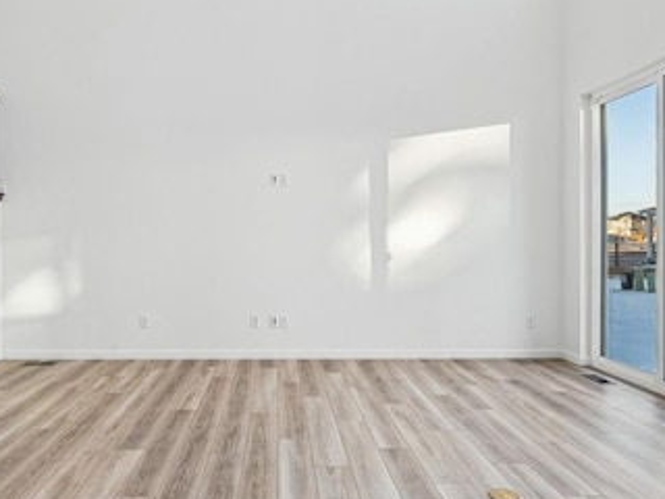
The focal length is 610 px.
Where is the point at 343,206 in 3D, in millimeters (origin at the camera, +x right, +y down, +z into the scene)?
(81, -397, 5747)

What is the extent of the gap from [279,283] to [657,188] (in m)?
3.12

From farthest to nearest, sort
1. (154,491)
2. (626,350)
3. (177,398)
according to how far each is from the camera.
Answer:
(626,350) → (177,398) → (154,491)

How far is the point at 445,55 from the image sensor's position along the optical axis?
19.2 feet

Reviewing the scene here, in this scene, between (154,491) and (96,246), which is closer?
(154,491)

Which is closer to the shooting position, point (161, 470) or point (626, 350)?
point (161, 470)

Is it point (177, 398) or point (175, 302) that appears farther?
point (175, 302)

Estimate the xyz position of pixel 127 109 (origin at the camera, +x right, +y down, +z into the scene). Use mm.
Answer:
(-1951, -1323, 5593)

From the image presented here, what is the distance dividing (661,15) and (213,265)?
401 centimetres

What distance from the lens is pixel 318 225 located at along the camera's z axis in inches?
225

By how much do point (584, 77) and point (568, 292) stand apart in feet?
6.25

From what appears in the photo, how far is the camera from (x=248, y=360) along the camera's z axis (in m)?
5.55

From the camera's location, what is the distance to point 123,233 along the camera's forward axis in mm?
5554

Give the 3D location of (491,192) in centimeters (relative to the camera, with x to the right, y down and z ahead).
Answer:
(146, -53, 589)

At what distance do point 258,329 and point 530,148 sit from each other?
3068 mm

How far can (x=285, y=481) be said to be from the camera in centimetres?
276

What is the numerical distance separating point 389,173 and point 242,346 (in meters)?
2.13

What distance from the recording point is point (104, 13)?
558 centimetres

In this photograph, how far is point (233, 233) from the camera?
222 inches

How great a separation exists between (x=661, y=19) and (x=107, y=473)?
15.2 ft

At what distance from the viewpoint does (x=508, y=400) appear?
4344mm

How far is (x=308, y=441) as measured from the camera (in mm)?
3344

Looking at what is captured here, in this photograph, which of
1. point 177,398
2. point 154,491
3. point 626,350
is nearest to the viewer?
point 154,491
